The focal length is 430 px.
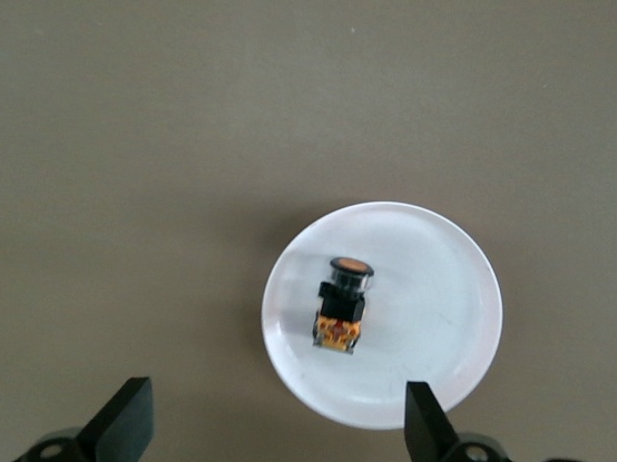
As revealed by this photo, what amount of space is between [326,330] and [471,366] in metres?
0.121

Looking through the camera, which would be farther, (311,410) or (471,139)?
(311,410)

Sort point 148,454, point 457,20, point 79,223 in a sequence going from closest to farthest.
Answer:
point 457,20 → point 79,223 → point 148,454

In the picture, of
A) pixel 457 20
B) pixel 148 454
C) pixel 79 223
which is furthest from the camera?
pixel 148 454

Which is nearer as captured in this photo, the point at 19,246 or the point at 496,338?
the point at 496,338

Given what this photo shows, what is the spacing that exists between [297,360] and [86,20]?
314mm

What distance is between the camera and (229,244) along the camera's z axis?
0.350m

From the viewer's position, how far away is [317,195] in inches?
13.37

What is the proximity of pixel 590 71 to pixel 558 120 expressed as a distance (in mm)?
40

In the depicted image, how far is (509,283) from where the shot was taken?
1.118 feet

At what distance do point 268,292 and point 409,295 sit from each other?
11.1 centimetres

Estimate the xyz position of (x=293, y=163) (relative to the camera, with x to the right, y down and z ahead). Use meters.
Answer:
(-0.012, -0.053, 0.337)

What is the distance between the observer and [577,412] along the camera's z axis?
35.4cm

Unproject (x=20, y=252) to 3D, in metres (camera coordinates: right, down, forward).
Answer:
(-0.243, 0.018, 0.361)

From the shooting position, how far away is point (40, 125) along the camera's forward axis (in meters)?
0.344

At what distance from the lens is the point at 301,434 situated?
1.223 feet

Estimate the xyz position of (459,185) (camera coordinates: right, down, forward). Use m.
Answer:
(0.116, -0.035, 0.332)

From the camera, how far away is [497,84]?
31.9cm

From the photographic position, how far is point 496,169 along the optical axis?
0.328m

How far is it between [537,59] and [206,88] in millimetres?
248

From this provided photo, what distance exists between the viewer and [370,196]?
0.338 metres

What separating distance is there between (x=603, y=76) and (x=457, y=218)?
0.147 meters
